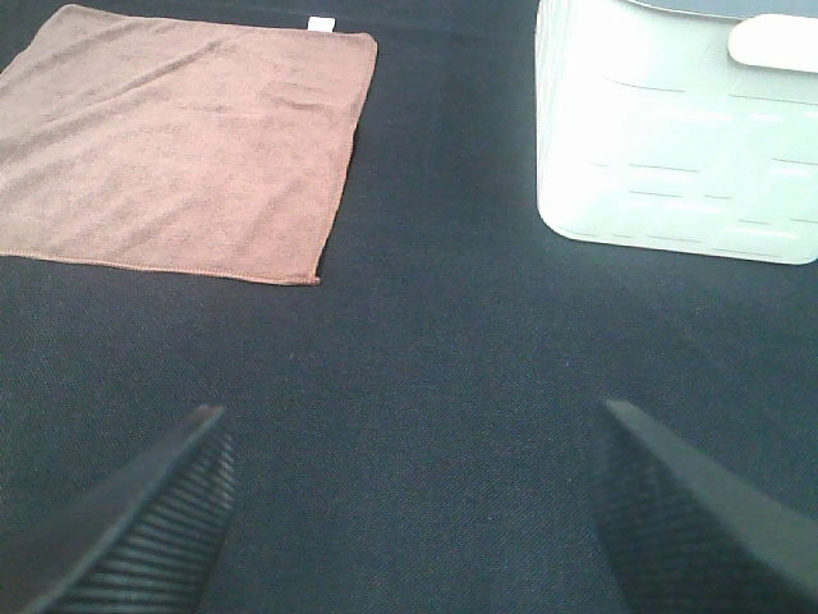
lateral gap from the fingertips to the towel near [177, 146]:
Left: 6.3 in.
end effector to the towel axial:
14.5 in.
